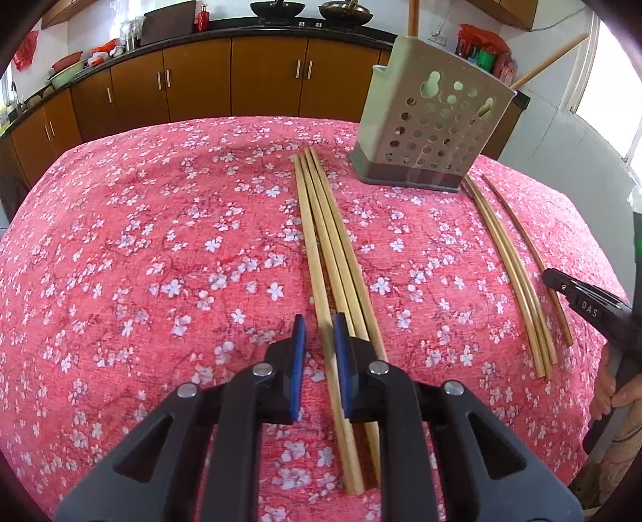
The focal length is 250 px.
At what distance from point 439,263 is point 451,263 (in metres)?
0.013

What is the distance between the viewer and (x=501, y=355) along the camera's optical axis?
13.3 centimetres

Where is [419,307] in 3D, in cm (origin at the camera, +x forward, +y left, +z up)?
(14.9, -6.5, -2.9)

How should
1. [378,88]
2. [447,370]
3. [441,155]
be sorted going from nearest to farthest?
[447,370]
[378,88]
[441,155]

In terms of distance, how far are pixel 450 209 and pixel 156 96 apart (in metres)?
1.522

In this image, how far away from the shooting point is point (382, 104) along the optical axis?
0.166 m

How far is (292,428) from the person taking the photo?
0.325 ft

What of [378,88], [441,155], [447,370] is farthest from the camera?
[441,155]

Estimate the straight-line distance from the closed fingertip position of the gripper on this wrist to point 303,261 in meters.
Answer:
0.046

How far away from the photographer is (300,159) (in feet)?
0.746

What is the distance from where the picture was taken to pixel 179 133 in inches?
9.60

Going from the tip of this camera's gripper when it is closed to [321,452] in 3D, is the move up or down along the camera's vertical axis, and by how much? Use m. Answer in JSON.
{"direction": "down", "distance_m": 0.057}

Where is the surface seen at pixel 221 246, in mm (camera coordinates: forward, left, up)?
(155, 65, 10)

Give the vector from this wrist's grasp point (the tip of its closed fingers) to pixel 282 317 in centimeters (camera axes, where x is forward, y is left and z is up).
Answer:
(0.4, 2.1, 0.4)

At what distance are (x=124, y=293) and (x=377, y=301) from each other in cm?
16.3

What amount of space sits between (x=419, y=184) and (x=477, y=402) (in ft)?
0.736

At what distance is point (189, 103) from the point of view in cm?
101.5

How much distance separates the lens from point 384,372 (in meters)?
0.074

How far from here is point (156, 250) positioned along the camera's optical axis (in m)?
0.144

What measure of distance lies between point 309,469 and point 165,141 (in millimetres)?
335

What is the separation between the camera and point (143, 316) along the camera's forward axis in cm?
11.6

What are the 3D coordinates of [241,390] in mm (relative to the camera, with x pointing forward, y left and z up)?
(65, 24, -39)

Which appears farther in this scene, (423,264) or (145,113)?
(145,113)

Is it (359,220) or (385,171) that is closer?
(359,220)

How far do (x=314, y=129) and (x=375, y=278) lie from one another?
21.6 cm

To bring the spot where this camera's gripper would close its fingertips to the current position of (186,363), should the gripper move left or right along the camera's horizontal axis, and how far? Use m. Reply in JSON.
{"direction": "left", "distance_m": 0.070}

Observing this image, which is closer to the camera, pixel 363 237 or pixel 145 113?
pixel 363 237
